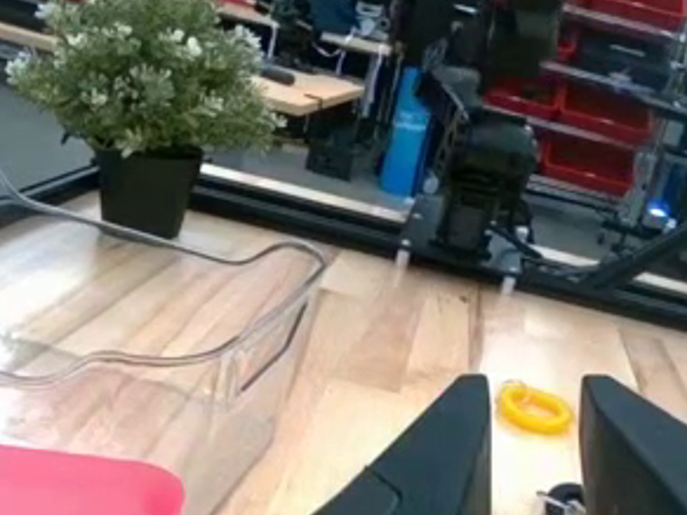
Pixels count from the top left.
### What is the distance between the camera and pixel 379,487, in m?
0.072 m

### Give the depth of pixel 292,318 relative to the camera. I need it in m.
0.377 m

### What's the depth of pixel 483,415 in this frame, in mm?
89 mm

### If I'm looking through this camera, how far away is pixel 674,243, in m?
0.745 m

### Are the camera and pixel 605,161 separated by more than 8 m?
nope

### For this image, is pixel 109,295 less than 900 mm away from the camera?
yep

